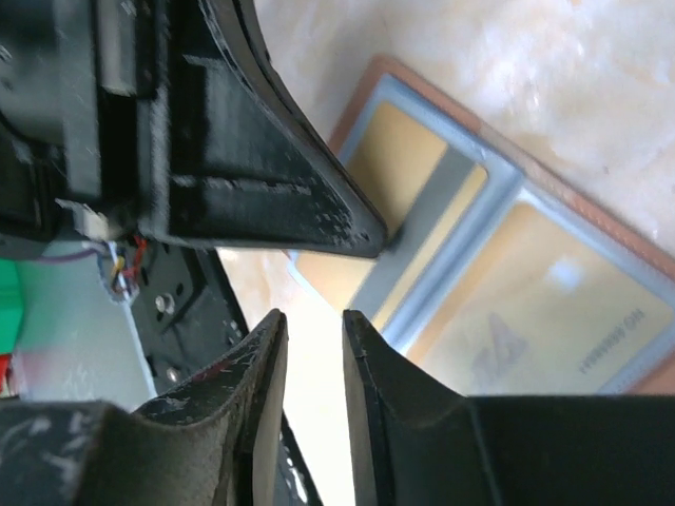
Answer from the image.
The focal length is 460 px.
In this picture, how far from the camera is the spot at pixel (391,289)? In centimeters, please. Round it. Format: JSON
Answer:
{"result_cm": 19}
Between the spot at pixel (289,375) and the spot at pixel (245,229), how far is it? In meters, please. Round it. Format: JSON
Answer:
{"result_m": 0.10}
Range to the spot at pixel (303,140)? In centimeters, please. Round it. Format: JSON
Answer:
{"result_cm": 16}
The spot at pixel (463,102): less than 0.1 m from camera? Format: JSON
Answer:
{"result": false}
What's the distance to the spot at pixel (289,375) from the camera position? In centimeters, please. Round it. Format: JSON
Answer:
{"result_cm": 24}
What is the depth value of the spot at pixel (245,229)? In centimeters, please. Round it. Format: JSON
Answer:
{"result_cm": 17}
